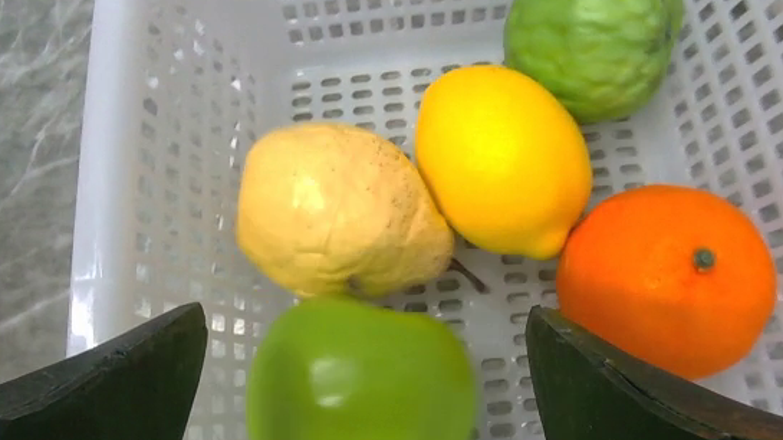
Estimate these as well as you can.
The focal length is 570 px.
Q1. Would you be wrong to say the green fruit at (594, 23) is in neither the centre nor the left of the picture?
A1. No.

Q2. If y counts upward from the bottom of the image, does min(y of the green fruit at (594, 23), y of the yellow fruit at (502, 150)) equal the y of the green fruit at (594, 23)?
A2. No.

